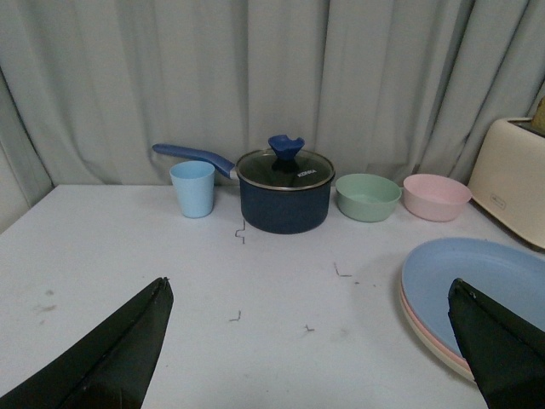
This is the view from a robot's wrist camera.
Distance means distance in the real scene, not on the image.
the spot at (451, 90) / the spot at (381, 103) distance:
0.122 meters
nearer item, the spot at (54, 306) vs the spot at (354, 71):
the spot at (54, 306)
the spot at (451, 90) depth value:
0.597 meters
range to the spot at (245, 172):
0.566 meters
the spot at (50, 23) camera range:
0.524 meters
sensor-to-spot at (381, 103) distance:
0.613 meters
